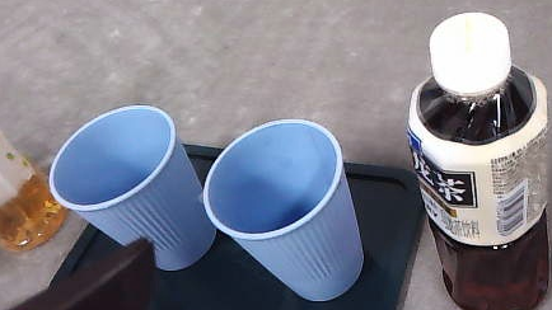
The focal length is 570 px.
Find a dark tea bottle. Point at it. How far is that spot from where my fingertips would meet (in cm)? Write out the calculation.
Where the fingertips would meet: pixel (357, 253), depth ≈ 12.3 cm
Dark tea bottle: pixel (477, 117), depth ≈ 23.1 cm
Forward = object depth - fingertip depth = 23.1 - 12.3 = 10.8 cm
Right of the fingertips ≈ 4.9 cm
Down from the fingertips ≈ -2.9 cm
Straight-line distance = √(forward² + right² + down²) = √(10.8² + 4.9² + (-2.9)²) = 12.2 cm
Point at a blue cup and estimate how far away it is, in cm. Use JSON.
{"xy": [124, 172], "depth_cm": 41.4}
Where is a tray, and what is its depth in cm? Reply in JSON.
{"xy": [220, 309], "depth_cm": 39.7}
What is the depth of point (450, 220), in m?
0.274
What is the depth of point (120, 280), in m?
0.106
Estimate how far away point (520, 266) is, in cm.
30.8
